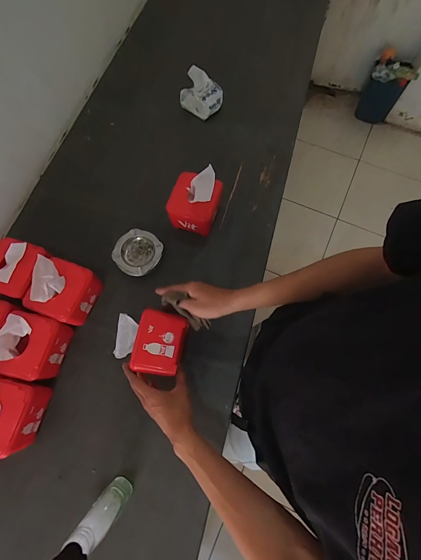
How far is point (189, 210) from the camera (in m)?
0.642
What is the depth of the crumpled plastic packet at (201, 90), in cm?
85.5
